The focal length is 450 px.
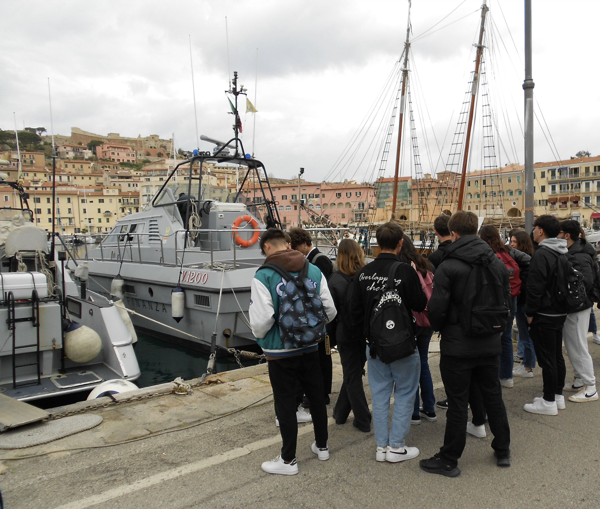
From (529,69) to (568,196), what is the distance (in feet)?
220

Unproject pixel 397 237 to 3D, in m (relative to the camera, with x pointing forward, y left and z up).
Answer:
(3.32, -0.73, 0.12)

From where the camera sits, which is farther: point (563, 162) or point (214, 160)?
point (563, 162)

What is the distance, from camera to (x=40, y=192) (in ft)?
165

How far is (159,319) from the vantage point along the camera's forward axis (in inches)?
411

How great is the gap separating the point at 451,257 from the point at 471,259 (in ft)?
0.49

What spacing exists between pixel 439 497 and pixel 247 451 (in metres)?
1.42

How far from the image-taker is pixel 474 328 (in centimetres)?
299

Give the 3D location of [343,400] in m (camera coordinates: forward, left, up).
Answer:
(3.98, -0.39, -1.30)

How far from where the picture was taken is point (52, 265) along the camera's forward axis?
274 inches

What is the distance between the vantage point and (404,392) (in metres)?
3.27

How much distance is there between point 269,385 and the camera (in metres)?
5.14

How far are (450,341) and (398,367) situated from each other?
1.39 ft

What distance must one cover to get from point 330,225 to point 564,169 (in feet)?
186

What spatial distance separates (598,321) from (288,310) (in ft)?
25.0

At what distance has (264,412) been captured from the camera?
427cm

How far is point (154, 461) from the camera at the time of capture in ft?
10.8

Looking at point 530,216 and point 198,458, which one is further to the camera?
point 530,216

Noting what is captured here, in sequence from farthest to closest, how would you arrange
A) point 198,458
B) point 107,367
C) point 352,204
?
1. point 352,204
2. point 107,367
3. point 198,458

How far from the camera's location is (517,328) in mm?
5910

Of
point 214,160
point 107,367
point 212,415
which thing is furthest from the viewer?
point 214,160

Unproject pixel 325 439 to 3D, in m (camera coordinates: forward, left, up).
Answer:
(3.29, -0.19, -1.37)

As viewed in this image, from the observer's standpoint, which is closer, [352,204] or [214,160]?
[214,160]
